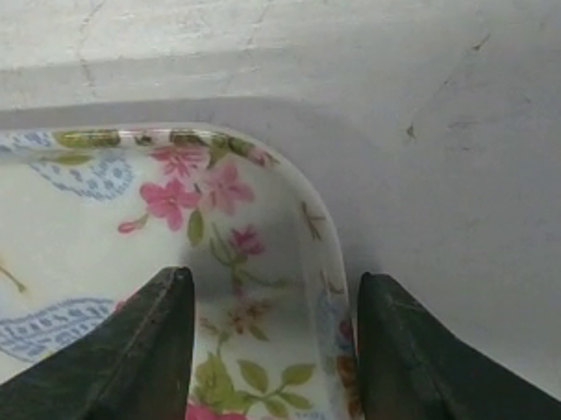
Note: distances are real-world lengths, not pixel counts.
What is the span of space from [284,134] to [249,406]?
2.31 inches

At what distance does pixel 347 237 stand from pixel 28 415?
0.073m

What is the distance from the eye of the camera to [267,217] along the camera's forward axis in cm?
14.4

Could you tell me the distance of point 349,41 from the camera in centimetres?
12.8

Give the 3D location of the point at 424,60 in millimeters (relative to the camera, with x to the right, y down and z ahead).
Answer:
(23, -24, 127)

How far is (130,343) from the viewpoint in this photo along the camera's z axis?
0.344 ft

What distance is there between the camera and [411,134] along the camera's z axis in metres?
0.132

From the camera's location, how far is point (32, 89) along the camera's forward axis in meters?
0.144

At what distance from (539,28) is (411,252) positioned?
0.143 feet

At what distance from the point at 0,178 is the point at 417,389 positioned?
9.6 cm

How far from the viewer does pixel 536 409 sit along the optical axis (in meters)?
0.083

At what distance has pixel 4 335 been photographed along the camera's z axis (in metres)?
0.168

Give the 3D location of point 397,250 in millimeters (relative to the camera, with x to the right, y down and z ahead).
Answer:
(21, 7, 142)

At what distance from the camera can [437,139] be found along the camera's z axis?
0.132m

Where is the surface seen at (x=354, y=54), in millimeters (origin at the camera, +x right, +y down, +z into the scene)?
(12, -25, 129)

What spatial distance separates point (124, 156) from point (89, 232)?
0.018 metres

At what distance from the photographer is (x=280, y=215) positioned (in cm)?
14.3

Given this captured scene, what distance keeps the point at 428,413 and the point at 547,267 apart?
6.5 centimetres
